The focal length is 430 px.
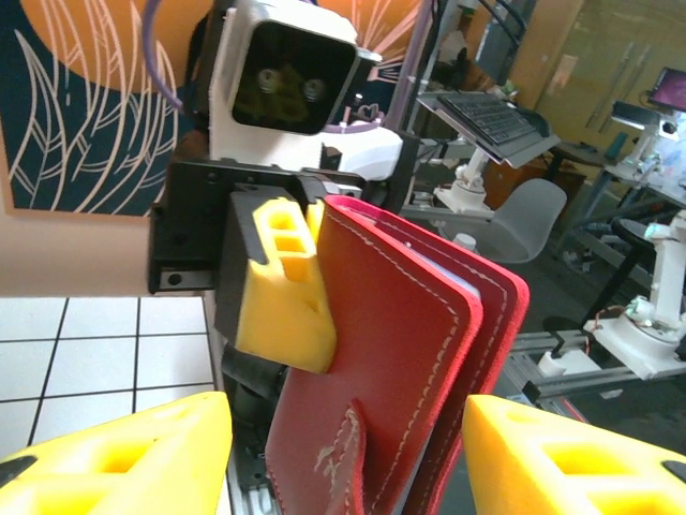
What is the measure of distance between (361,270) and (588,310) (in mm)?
2914

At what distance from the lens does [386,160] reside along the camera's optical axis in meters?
0.496

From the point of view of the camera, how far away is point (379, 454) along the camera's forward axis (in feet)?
0.338

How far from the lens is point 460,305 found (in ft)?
0.273

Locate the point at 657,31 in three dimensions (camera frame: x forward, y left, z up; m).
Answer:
(3.599, -2.709, 1.950)

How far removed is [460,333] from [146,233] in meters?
0.715

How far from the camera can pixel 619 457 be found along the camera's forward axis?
6.6cm

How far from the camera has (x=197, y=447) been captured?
74mm

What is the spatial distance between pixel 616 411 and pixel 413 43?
0.754m

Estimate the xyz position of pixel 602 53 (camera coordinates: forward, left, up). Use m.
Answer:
(3.893, -2.431, 1.917)

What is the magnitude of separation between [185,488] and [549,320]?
2866mm

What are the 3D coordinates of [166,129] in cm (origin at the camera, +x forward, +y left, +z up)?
(62.8, 25.9, 19.4)

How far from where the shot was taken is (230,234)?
15.8cm

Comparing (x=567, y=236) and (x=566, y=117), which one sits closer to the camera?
(x=567, y=236)

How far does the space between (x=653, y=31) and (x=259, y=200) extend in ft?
15.748

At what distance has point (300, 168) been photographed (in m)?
0.198

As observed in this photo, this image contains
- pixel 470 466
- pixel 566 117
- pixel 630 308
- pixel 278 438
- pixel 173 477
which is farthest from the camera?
pixel 566 117

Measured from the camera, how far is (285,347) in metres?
0.135

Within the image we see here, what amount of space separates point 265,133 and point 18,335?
58.2 centimetres

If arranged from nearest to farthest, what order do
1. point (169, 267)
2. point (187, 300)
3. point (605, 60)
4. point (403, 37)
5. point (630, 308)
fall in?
point (169, 267) < point (403, 37) < point (187, 300) < point (630, 308) < point (605, 60)

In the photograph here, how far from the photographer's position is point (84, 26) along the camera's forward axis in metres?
0.529

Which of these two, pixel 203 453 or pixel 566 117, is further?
pixel 566 117

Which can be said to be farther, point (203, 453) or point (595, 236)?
point (595, 236)
